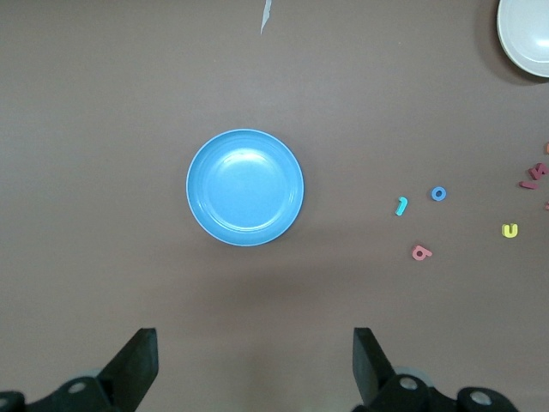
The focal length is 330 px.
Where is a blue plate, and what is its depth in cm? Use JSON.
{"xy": [244, 178], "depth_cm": 57.6}
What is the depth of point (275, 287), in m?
0.611
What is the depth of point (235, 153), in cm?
56.9
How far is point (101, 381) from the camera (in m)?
0.112
